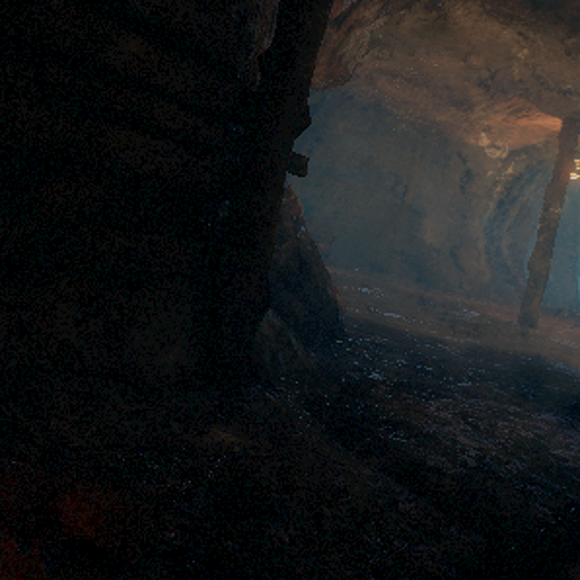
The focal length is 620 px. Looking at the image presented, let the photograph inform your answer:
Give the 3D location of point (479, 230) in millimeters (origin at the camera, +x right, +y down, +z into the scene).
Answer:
(6374, -2188, 22145)

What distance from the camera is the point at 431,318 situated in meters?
11.8

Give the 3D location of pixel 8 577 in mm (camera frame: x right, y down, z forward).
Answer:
(-826, 819, 1897)

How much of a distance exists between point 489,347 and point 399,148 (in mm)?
12083

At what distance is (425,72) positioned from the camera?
39.9 feet

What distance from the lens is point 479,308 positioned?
1613 centimetres

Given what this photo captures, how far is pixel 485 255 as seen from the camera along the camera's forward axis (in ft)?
71.5

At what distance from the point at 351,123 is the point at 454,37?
1069 centimetres

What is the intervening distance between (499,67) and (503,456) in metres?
8.34

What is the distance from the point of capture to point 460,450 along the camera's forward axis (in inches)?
169

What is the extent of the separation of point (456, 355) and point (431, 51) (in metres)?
5.38

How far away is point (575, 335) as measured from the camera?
15050 mm

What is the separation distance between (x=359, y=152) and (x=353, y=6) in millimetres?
13485

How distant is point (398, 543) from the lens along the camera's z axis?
317 centimetres

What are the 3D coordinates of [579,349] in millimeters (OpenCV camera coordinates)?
(4865, 883, 11689)

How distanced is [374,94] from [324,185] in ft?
17.6

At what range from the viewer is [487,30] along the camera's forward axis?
947cm

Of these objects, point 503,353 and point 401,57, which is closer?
point 503,353

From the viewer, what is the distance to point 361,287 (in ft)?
43.9

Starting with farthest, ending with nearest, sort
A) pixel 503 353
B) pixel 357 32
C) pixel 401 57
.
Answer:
pixel 401 57, pixel 503 353, pixel 357 32

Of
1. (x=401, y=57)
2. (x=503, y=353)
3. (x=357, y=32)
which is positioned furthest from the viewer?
(x=401, y=57)

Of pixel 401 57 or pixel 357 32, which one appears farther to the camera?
pixel 401 57
